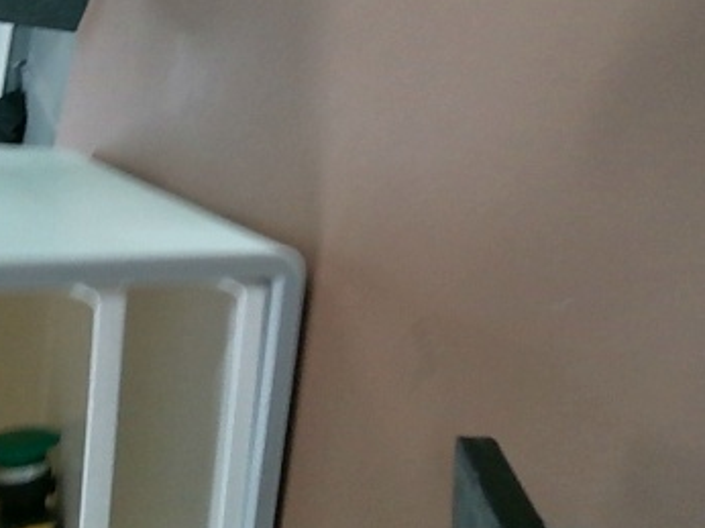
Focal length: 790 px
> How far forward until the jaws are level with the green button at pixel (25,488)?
About 220 mm.
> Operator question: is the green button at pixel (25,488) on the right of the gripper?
no
